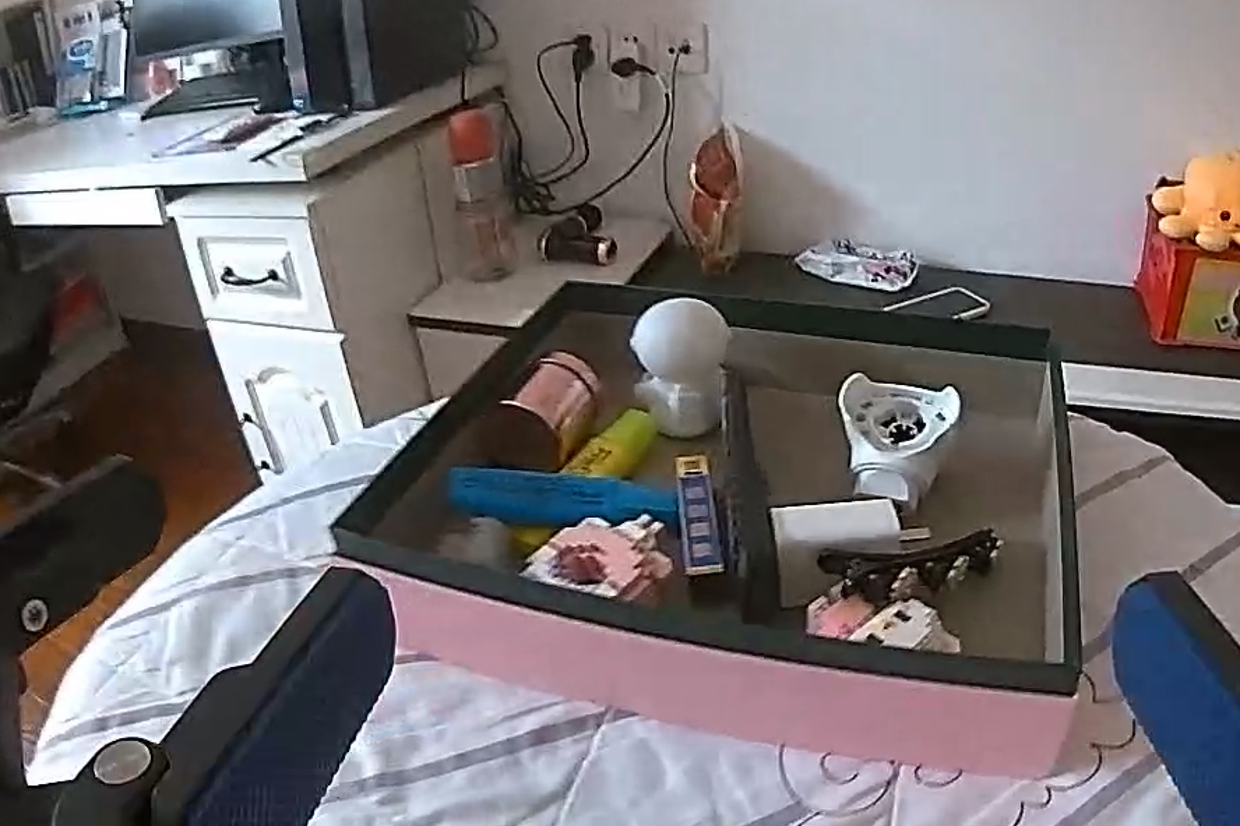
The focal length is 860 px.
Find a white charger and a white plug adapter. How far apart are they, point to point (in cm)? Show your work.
White charger: pixel (842, 532), depth ≈ 32.5 cm
White plug adapter: pixel (898, 427), depth ≈ 39.8 cm
Difference across the image ≈ 4.7 cm
Depth difference = 39.8 − 32.5 = 7.3 cm
Straight-line distance = √(difference across the image² + depth difference²) = √(4.7² + 7.3²) = 8.7 cm
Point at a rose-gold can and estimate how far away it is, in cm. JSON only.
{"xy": [549, 406], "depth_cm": 40.6}
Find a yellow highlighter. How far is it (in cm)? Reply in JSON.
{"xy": [612, 444], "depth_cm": 41.8}
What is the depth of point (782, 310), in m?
0.470
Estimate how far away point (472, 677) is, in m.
0.309
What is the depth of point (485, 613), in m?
0.293
